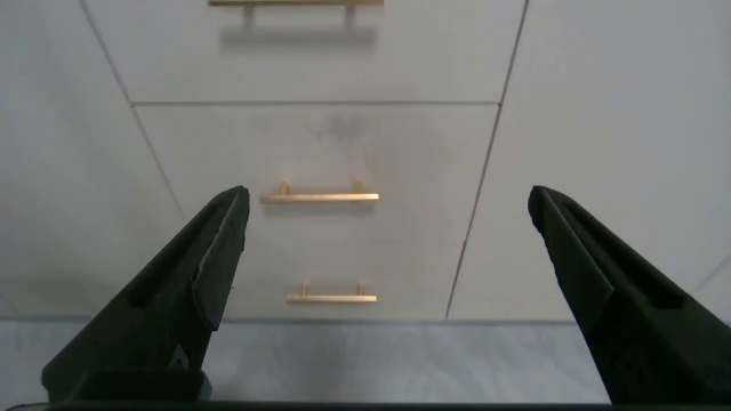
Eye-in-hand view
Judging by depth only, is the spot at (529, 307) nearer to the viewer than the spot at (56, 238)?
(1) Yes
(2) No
2
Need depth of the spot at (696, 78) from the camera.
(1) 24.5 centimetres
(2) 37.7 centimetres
2
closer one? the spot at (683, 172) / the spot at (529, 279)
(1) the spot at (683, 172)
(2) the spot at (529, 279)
1
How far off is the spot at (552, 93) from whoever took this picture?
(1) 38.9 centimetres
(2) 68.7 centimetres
1
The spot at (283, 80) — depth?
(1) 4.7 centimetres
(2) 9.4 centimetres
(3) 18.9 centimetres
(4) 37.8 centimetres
4
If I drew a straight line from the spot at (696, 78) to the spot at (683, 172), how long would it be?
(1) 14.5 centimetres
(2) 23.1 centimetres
1
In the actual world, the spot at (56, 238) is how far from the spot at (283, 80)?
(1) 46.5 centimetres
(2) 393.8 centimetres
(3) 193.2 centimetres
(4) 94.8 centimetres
1
